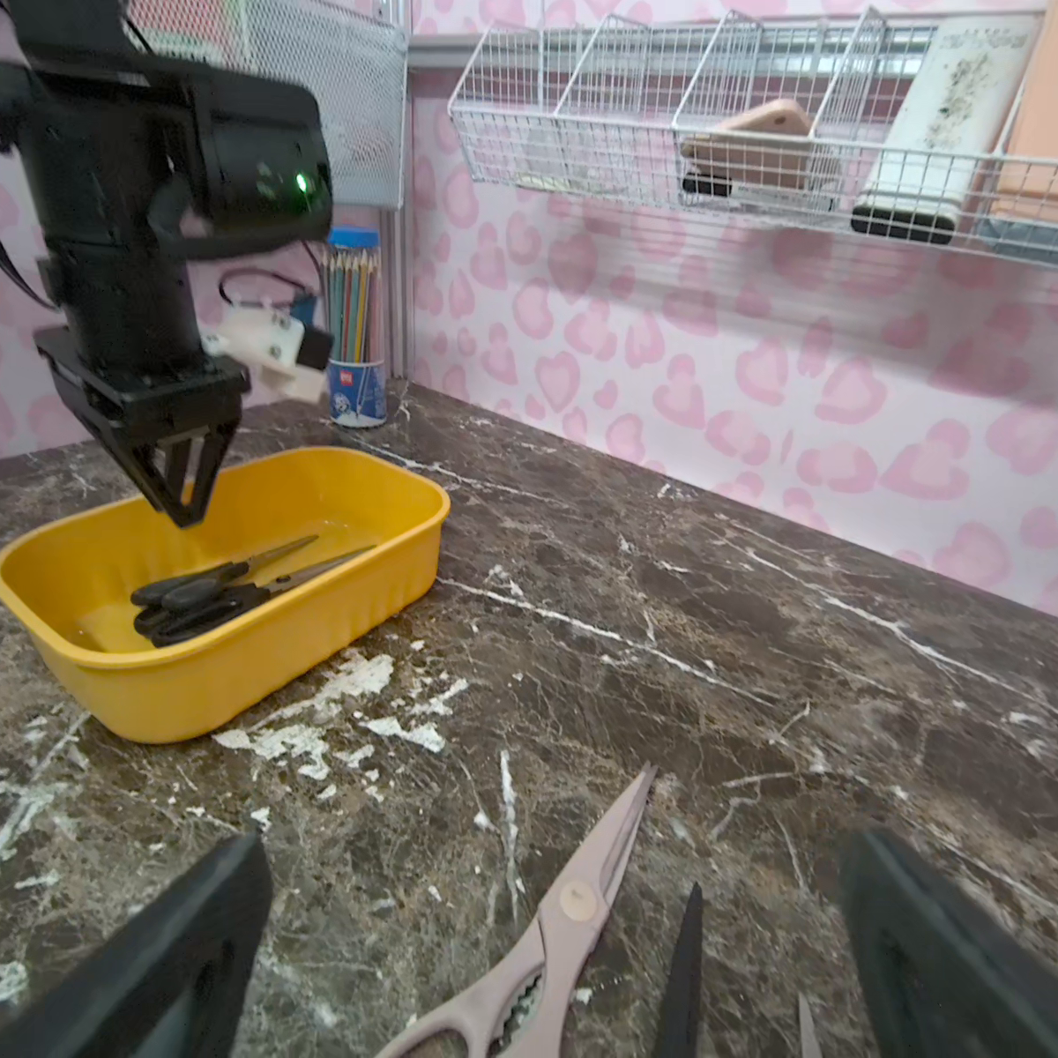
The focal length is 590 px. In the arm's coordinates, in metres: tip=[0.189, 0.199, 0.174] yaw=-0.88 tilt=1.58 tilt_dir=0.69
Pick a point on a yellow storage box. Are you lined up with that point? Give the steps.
Yellow storage box: at (219, 677)
Going straight down, the gripper lands: below the picture
Offset right in the picture ≈ -0.160 m
Offset up in the picture ≈ 0.174 m
Picture right, in the arm's axes = (cos(yaw), sin(yaw)) = (cos(-0.88), sin(-0.88)) = (0.637, -0.771)
Picture up, in the arm's axes = (-sin(yaw), cos(yaw)) = (0.771, 0.637)
Move = offset right · picture right + offset up · picture up = -0.160 · (0.637, -0.771) + 0.174 · (0.771, 0.637) = (0.032, 0.234) m
Target = tip + move = (0.189, 0.199) + (0.032, 0.234) = (0.221, 0.433) m
Distance to move = √(0.032² + 0.234²) = 0.236 m
Lined up (within 0.02 m)? 0.236 ≥ 0.02, so no
